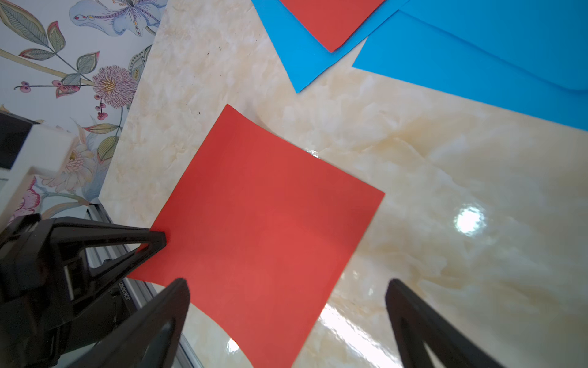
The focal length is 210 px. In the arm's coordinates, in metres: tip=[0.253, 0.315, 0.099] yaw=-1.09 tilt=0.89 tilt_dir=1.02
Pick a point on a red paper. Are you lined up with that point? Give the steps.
Red paper: pixel (264, 219)
Spot straight below the gripper: (345, 272)
Gap right in the image ≈ -0.081 m
Gap up in the image ≈ 0.042 m
Image right, in the arm's axes = (cos(yaw), sin(yaw)) = (cos(-1.09), sin(-1.09)) = (0.462, -0.887)
Image up, in the arm's axes = (-sin(yaw), cos(yaw)) = (0.887, 0.462)
Move = gap right × image right + gap up × image up = -0.081 × (0.462, -0.887) + 0.042 × (0.887, 0.462) = (0.000, 0.091) m
Target = tip + move = (0.253, 0.315) + (0.000, 0.091) = (0.253, 0.406) m
Length of the move = √(0.000² + 0.091²) = 0.091 m
Lined up (within 0.02 m)? 0.091 ≥ 0.02, so no
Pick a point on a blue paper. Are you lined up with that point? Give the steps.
Blue paper: pixel (307, 59)
Spot straight below the gripper: (345, 272)
Gap right in the image ≈ -0.029 m
Gap up in the image ≈ 0.202 m
Image right, in the arm's axes = (cos(yaw), sin(yaw)) = (cos(-1.09), sin(-1.09)) = (0.462, -0.887)
Image up, in the arm's axes = (-sin(yaw), cos(yaw)) = (0.887, 0.462)
Move = gap right × image right + gap up × image up = -0.029 × (0.462, -0.887) + 0.202 × (0.887, 0.462) = (0.166, 0.119) m
Target = tip + move = (0.253, 0.315) + (0.166, 0.119) = (0.419, 0.434) m
Length of the move = √(0.166² + 0.119²) = 0.204 m
Lined up (within 0.02 m)? 0.204 ≥ 0.02, so no
